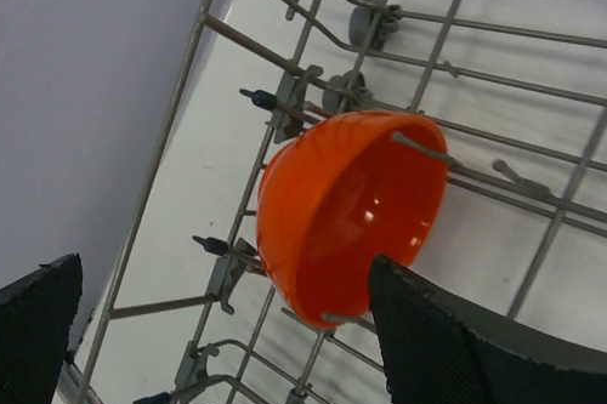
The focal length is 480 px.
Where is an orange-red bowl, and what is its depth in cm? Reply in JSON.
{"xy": [347, 194], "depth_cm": 25.6}
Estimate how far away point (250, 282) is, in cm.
37.2
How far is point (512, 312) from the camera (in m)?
0.24
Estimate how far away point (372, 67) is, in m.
0.32
